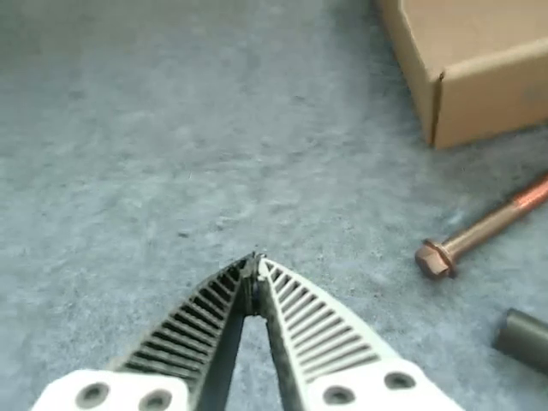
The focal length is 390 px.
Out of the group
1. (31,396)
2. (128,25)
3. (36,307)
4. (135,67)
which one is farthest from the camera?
(128,25)

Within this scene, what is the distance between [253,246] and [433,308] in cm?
9.5

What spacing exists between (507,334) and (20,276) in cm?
28.6

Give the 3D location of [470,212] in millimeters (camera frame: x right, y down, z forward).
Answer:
(93, 3, 183)

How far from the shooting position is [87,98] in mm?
318

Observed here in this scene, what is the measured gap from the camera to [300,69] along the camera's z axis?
0.254m

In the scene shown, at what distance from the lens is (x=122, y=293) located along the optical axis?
0.228 m

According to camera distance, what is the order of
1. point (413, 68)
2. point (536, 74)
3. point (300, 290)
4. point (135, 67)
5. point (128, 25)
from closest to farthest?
1. point (300, 290)
2. point (536, 74)
3. point (413, 68)
4. point (135, 67)
5. point (128, 25)

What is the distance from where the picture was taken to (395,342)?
17.2 cm

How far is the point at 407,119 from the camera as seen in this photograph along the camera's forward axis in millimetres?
214

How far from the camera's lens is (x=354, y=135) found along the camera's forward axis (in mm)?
221

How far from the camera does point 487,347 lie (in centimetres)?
16.1

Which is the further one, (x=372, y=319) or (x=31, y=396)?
(x=31, y=396)

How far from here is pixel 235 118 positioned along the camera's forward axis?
0.256 m

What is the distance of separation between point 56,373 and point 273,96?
0.694 ft

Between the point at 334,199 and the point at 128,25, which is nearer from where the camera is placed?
the point at 334,199

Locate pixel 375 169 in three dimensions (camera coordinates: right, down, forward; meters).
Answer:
(0.055, -0.020, 0.208)

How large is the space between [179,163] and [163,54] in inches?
4.28

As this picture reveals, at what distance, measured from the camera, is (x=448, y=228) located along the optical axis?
7.23 inches

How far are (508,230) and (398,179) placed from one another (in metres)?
0.055

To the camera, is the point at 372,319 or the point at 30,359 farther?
the point at 30,359

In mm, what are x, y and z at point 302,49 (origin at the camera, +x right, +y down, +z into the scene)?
(19, -106, 261)

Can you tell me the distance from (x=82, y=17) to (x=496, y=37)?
1.169 feet
